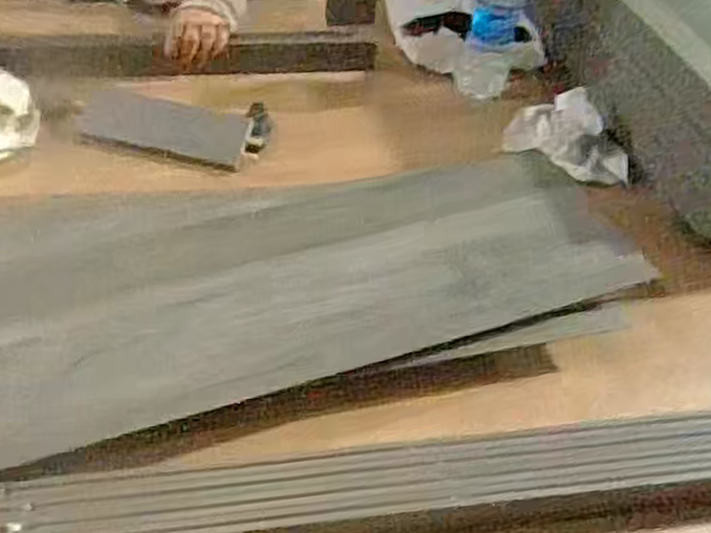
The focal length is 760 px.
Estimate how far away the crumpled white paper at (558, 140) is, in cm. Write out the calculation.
Endpoints: (504, 129), (629, 180)
Physical size ≈ 16.3 cm
Size in pixels = √((629 - 504)² + (180 - 129)²) = 135 px
Depth = focal length × physical size / size in pixels = 760 × 16.3 / 135 = 91.8 cm
